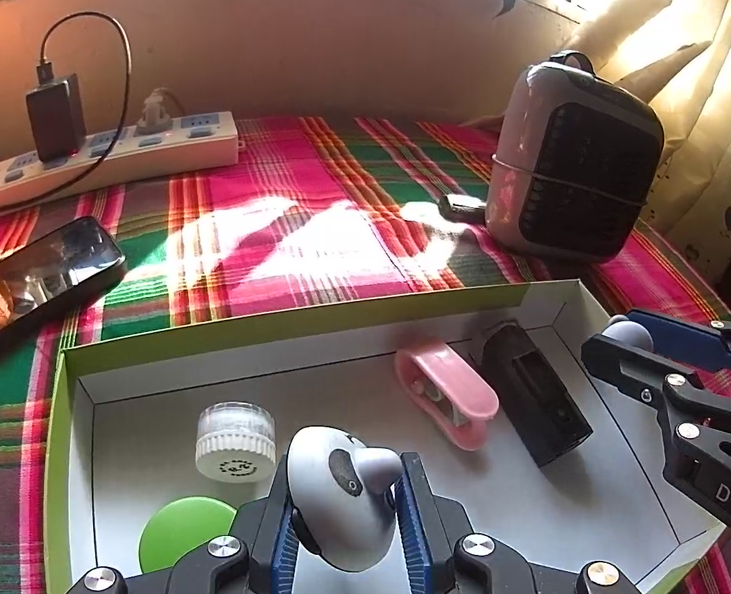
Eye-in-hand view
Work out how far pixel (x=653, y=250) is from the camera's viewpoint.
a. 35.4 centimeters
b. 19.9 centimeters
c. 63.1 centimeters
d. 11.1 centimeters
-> a
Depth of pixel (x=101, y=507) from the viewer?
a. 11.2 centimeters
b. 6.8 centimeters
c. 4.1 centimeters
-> a
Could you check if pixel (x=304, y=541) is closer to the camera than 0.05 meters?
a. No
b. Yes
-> a
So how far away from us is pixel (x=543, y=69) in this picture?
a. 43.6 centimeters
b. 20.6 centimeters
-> b
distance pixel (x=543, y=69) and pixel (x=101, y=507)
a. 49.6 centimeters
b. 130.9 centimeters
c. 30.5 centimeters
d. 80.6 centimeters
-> c
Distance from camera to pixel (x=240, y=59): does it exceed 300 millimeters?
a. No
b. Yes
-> b
